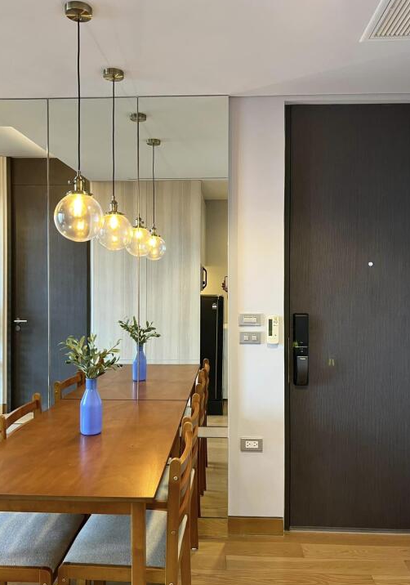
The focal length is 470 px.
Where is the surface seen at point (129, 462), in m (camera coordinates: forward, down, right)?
(1.65, 0.60, -0.27)

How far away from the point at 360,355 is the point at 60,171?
213 cm

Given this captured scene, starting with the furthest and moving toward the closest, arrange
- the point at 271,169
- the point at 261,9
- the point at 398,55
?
1. the point at 271,169
2. the point at 398,55
3. the point at 261,9

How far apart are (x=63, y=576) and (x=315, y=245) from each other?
207 centimetres

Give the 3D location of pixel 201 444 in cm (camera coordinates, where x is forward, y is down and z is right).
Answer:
(280, 91, -2)

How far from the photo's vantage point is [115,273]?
2885 millimetres

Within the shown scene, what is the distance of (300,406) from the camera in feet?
9.15

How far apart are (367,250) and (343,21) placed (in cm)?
128

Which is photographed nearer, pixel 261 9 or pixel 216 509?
pixel 261 9

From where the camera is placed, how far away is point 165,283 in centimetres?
289

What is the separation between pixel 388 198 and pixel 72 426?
7.04 ft

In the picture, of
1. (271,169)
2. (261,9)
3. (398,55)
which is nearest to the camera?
(261,9)

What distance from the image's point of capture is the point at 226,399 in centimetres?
281

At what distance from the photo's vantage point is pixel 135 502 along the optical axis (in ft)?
4.67

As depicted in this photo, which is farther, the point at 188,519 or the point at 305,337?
the point at 305,337

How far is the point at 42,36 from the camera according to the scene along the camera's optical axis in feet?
6.65

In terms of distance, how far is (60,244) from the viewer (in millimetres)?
2898

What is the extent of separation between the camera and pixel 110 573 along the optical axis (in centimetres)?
159

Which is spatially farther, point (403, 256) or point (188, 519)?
point (403, 256)

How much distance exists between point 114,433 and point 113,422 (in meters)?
0.17

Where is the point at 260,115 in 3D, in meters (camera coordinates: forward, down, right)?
(2.75, -1.04, 0.32)

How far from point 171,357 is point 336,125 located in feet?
5.66

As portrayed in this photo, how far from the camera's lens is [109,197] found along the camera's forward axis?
2.84m
